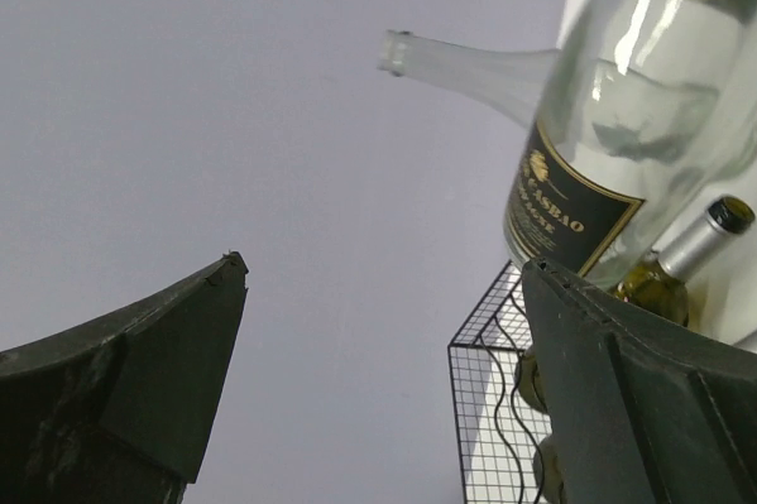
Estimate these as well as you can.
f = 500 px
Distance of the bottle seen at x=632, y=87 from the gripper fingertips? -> 122 mm
